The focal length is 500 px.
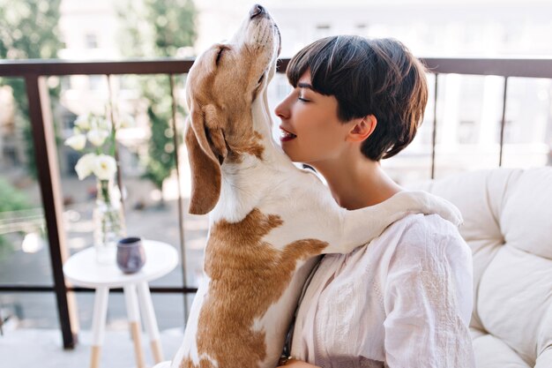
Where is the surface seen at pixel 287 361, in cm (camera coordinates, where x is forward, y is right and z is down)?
(117, 3, 41)

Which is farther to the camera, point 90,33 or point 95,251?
point 90,33

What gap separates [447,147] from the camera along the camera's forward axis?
70.4ft

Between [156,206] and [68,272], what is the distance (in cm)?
2178

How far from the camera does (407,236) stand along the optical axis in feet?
3.37

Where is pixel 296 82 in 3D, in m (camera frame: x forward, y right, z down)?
(1.20, 0.05, -0.24)

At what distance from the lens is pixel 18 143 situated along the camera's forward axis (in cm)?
2053

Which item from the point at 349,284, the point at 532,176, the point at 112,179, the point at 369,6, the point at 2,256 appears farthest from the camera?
the point at 369,6

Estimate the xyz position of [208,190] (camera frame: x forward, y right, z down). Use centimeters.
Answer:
(113, -15, 1)

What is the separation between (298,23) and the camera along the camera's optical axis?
19.8m

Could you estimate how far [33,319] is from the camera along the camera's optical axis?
14492 millimetres

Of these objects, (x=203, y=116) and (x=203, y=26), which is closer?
(x=203, y=116)

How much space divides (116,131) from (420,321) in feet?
5.49

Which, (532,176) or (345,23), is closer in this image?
(532,176)

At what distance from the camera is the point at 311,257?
119 centimetres

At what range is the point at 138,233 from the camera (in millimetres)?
21547

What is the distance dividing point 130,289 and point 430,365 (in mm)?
1469

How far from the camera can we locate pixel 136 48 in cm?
1864

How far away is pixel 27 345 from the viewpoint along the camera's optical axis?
2.50m

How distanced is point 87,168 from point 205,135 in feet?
3.64

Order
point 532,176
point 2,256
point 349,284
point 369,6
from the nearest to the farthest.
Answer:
1. point 349,284
2. point 532,176
3. point 2,256
4. point 369,6

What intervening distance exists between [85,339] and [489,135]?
72.3 ft

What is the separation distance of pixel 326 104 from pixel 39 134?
1.70m
